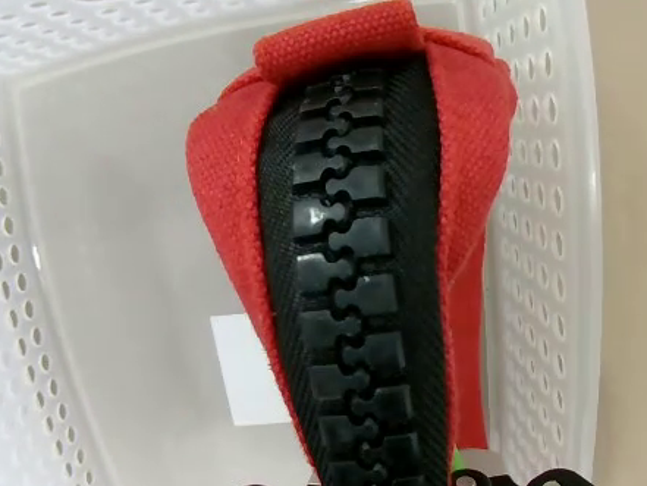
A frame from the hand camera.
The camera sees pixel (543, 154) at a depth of 13.5 cm.
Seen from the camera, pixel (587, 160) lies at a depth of 11.4 cm.
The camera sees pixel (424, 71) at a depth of 8.1 cm.
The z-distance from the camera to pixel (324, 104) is 7.6 cm.
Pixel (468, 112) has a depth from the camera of 7.7 cm.
